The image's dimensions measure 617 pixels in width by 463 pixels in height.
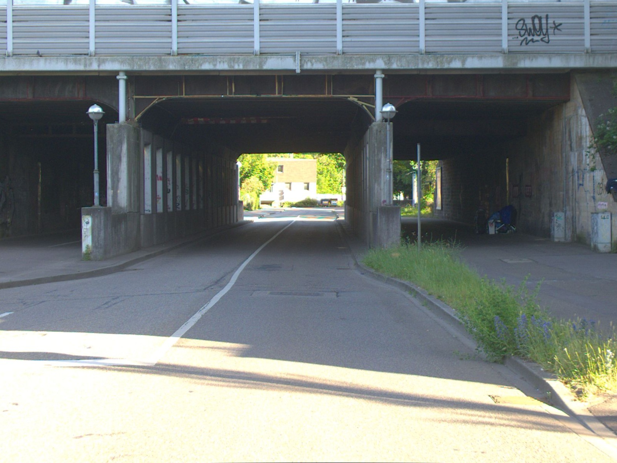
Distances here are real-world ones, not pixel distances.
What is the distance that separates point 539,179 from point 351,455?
43.3 m

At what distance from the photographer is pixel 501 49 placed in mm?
39935

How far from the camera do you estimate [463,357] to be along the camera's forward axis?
14178mm

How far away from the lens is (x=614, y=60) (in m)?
39.6

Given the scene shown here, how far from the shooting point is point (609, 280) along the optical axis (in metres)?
25.3

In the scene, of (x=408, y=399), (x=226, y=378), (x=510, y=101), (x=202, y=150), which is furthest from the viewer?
(x=202, y=150)

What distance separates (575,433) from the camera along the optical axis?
965 centimetres

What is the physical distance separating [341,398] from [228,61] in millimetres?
29820

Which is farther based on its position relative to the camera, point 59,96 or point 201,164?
point 201,164

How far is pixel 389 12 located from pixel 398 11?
0.28 m

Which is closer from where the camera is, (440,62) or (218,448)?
(218,448)

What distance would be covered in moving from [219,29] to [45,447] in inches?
1279

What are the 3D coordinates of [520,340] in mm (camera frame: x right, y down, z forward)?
(2181, 1107, 13570)

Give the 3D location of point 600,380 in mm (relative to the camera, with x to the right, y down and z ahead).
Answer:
(2544, 1286, 11501)

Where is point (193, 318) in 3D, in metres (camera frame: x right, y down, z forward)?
(-1.56, 1.17, 17.90)

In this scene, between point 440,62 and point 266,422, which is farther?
point 440,62

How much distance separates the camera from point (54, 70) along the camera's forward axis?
40119 millimetres

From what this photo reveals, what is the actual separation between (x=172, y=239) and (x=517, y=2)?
14.8 meters

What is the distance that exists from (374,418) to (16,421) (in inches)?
104

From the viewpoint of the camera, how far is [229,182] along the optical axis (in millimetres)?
71147

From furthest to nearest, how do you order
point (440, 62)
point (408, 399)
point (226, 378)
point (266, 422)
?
point (440, 62) → point (226, 378) → point (408, 399) → point (266, 422)

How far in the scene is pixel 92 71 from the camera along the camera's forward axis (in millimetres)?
41274

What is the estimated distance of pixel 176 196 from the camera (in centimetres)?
4789
